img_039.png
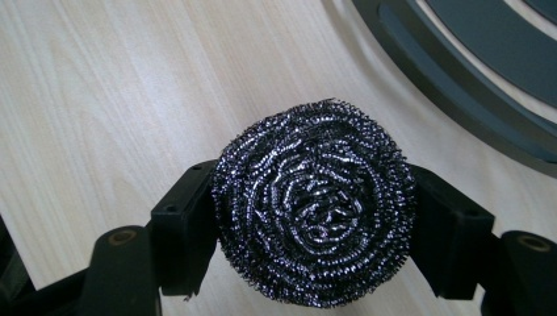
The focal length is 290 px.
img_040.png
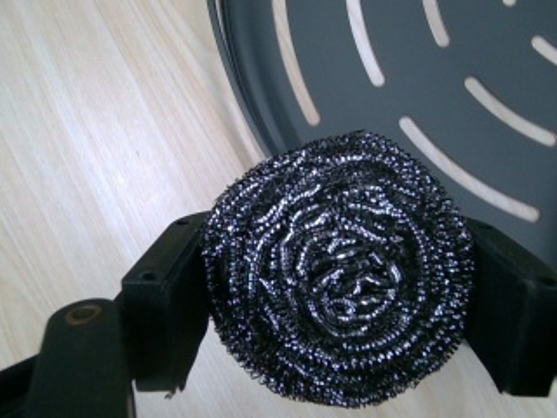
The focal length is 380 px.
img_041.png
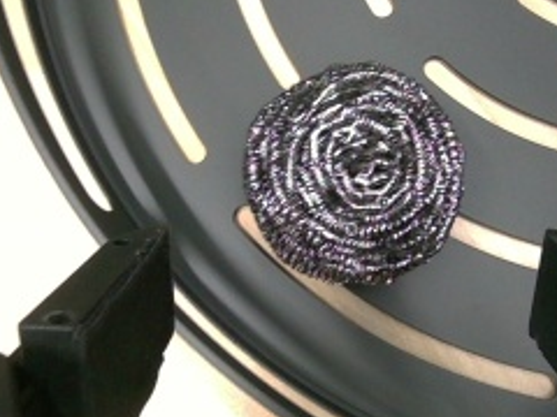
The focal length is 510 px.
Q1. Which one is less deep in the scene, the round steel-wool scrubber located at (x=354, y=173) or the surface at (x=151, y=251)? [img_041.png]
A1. Between the round steel-wool scrubber located at (x=354, y=173) and the surface at (x=151, y=251), the one closer to the camera is the surface at (x=151, y=251).

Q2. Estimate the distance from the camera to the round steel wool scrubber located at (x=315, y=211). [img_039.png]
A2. Along the camera's viewing axis, the round steel wool scrubber located at (x=315, y=211) is 75 mm out.

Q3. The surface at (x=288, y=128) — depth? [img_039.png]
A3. The depth of the surface at (x=288, y=128) is 77 mm.

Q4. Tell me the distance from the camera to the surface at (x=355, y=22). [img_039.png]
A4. From the lens, the surface at (x=355, y=22) is about 159 mm away.

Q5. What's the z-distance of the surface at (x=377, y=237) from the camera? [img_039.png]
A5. The surface at (x=377, y=237) is at a depth of 77 mm.

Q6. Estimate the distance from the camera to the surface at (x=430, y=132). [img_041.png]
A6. The estimated depth of the surface at (x=430, y=132) from the camera is 132 mm.

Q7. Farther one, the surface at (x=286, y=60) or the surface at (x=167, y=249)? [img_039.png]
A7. Seen from the camera, of the surface at (x=286, y=60) and the surface at (x=167, y=249) the further one is the surface at (x=286, y=60).

